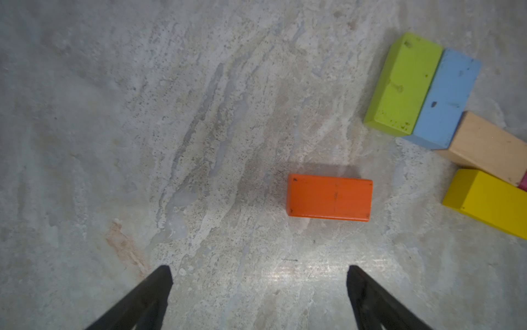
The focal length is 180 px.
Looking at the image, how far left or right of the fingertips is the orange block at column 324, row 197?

4.7 centimetres to the right.

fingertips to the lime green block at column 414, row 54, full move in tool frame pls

10.6 centimetres to the right, 9.6 centimetres up and 8.4 centimetres forward.

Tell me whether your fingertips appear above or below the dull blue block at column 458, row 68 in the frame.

Below.

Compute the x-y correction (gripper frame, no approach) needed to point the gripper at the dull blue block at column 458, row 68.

13.8 centimetres to the right and 8.8 centimetres up.

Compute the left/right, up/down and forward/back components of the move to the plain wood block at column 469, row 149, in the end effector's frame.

15.1 centimetres to the right, 3.9 centimetres up and 6.2 centimetres forward.

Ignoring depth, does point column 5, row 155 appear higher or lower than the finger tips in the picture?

Higher.

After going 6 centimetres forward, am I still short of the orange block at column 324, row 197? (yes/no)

No.

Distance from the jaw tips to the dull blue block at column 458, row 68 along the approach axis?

8.1 centimetres.

